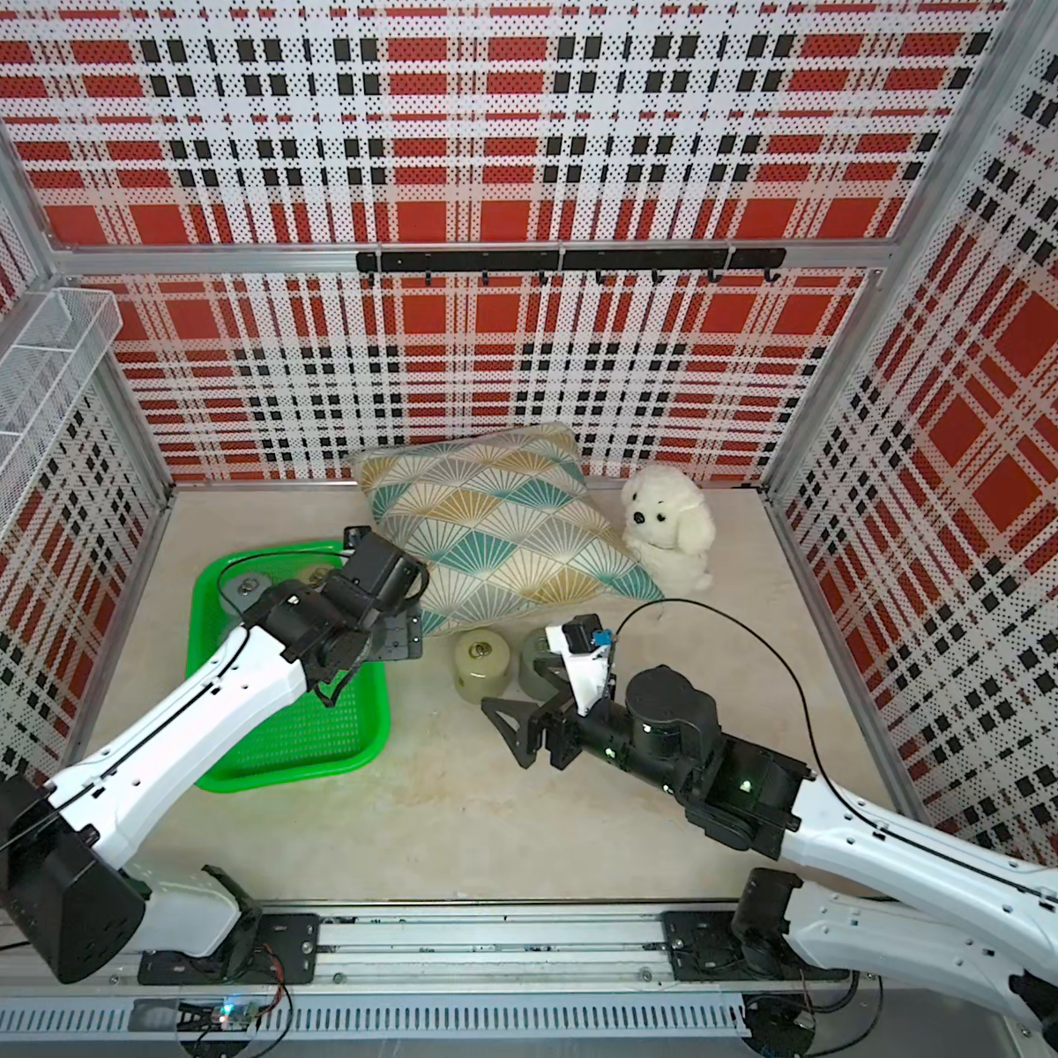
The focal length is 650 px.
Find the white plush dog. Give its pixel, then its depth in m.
(668, 524), 0.938 m
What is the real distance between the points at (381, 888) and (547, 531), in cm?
52.8
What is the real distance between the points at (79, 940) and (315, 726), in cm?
52.5
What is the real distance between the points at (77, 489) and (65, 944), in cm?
77.3
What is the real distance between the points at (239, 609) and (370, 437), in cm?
74.8
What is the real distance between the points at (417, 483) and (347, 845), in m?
0.528
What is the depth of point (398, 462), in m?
1.074
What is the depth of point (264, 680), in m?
0.484
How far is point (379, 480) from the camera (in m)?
1.073
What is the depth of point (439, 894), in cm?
79.8
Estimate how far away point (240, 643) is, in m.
0.501
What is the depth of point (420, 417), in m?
1.197
